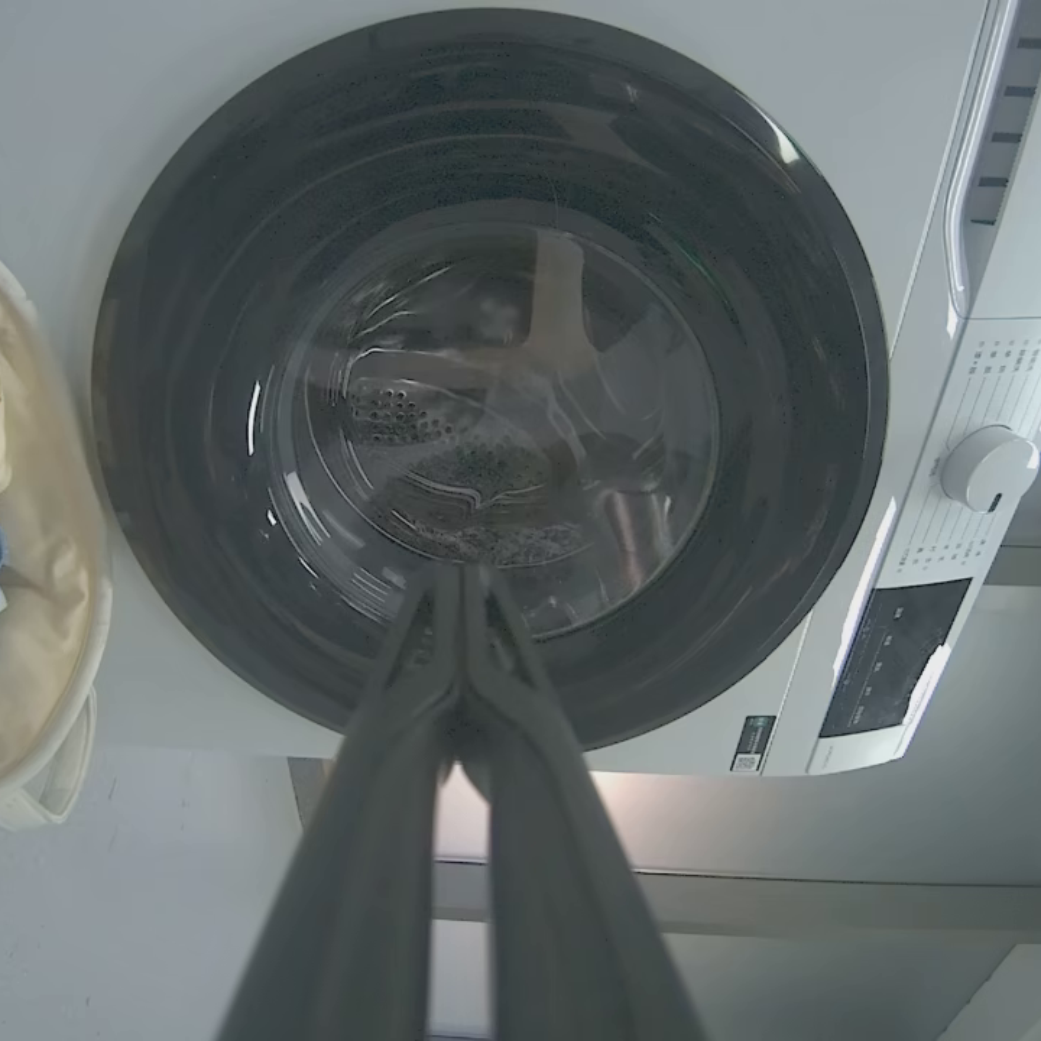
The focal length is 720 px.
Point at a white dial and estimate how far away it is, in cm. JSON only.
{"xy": [989, 467], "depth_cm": 50.1}
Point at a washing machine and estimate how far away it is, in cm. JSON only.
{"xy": [584, 294], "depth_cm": 44.7}
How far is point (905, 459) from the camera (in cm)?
50.7
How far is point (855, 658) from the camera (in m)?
0.598
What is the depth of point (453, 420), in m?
0.507
